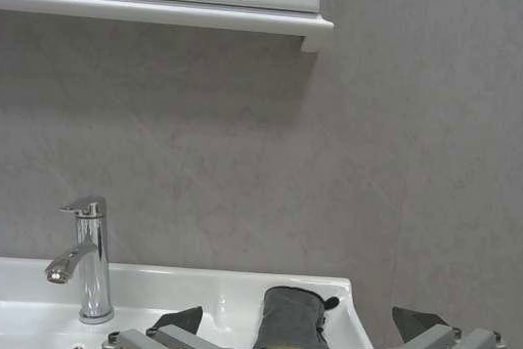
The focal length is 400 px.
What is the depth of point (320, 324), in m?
0.594
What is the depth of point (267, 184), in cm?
66.3
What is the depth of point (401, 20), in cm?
61.9
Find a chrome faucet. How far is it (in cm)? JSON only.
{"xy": [84, 261], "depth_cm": 58.2}
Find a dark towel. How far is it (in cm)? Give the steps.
Location: (292, 317)
Edge pixels: (261, 315), (323, 327)
Span in pixels = sqrt((323 - 261)^2 + (327 - 315)^2) = 63 px
Physical span: about 9.3 cm
Distance = focal length * physical span / span in pixels = 400 * 9.3 / 63 = 59.0 cm
